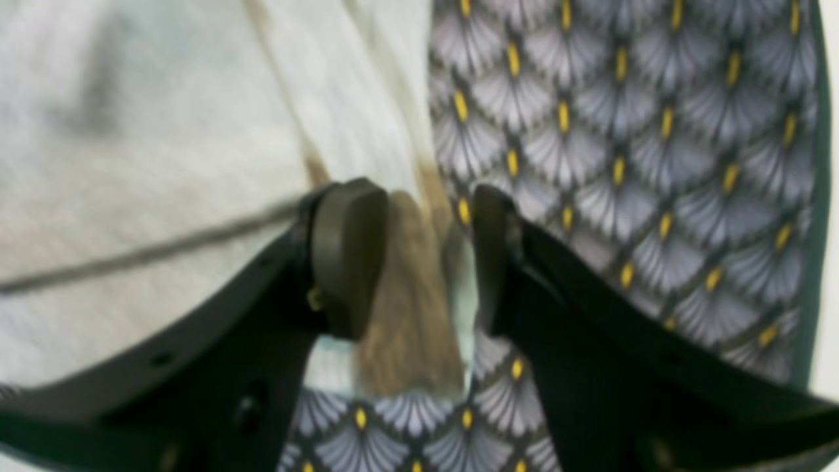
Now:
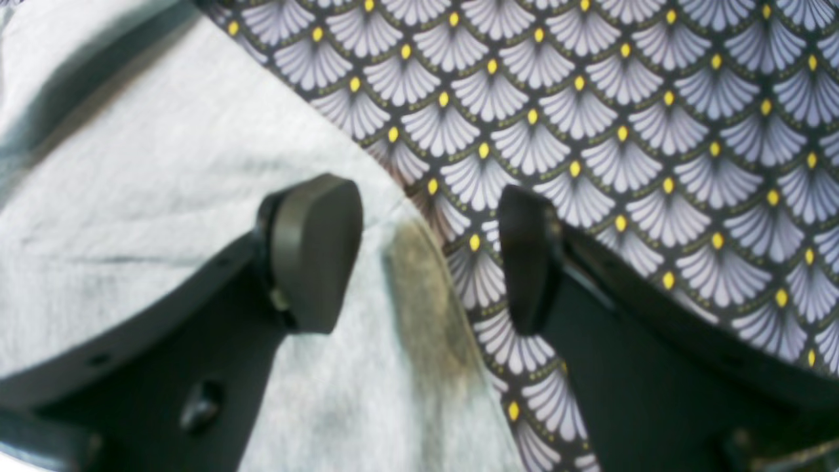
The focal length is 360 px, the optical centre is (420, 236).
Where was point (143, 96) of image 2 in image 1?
out of view
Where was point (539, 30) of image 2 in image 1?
out of view
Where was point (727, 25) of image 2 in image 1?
out of view
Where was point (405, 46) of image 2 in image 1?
out of view
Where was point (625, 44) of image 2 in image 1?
out of view
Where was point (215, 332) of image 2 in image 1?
on the gripper
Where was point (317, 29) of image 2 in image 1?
out of view
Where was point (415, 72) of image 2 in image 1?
out of view
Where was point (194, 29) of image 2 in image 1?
out of view
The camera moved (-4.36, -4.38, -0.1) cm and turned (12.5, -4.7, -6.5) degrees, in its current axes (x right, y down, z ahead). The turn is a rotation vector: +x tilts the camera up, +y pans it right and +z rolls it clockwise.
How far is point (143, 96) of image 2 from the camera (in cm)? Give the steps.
Match in image 1: out of view, so can't triangulate
Estimated depth ≈ 15.4 cm
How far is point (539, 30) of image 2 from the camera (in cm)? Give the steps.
Match in image 1: out of view, so can't triangulate
Estimated depth ≈ 16.3 cm
